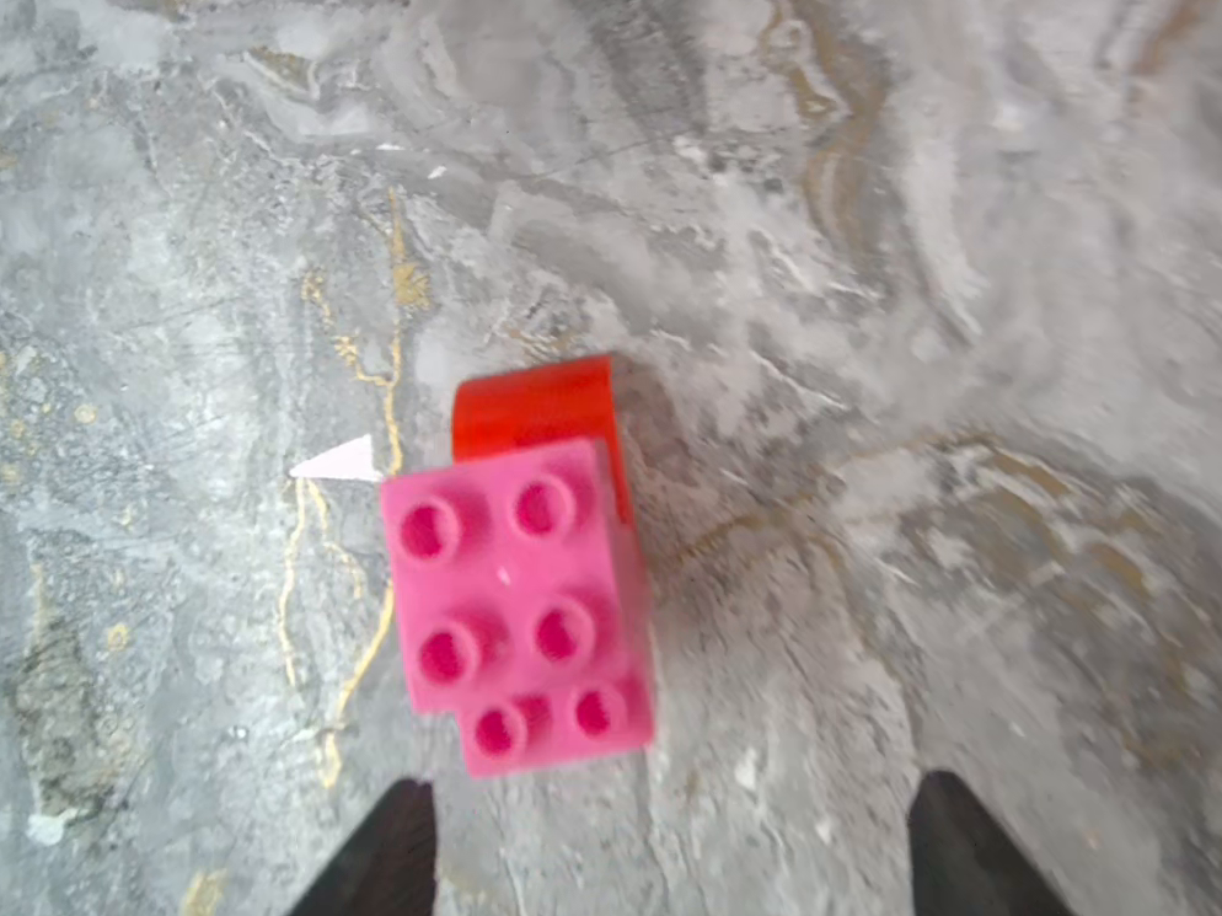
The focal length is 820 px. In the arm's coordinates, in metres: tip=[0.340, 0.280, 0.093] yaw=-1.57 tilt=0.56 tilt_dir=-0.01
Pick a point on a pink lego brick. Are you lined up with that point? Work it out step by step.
Pink lego brick: at (519, 568)
Going straight down, the gripper lands at: (686, 652)
Error right in the image ≈ -0.024 m
Error up in the image ≈ 0.025 m
Image right, in the arm's axes = (cos(yaw), sin(yaw)) = (cos(-1.57), sin(-1.57)) = (0.001, -1.000)
Image up, in the arm's axes = (-sin(yaw), cos(yaw)) = (1.000, 0.001)
Move = error right · image right + error up · image up = -0.024 · (0.001, -1.000) + 0.025 · (1.000, 0.001) = (0.025, 0.024) m
Target = tip + move = (0.340, 0.280) + (0.025, 0.024) = (0.365, 0.304) m
Length of the move = √(0.025² + 0.024²) = 0.035 m
Lined up (within 0.02 m)? 0.035 ≥ 0.02, so no
